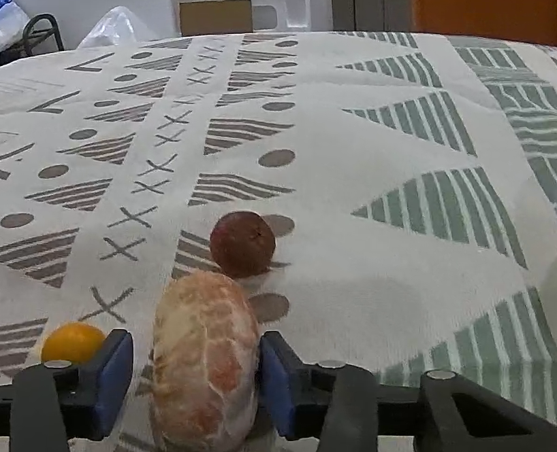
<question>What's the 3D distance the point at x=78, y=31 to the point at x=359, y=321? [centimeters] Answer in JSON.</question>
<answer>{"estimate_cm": 183.8}</answer>
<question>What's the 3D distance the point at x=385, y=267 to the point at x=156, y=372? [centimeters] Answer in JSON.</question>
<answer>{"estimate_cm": 10.2}</answer>
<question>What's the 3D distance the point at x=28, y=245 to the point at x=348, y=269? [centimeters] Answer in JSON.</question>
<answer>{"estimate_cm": 14.4}</answer>
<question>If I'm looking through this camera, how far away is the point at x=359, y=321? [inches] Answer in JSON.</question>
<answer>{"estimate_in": 7.1}</answer>
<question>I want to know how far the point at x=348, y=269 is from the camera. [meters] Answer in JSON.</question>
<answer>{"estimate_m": 0.199}</answer>
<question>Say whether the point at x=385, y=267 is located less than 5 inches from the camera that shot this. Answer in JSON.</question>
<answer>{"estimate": false}</answer>
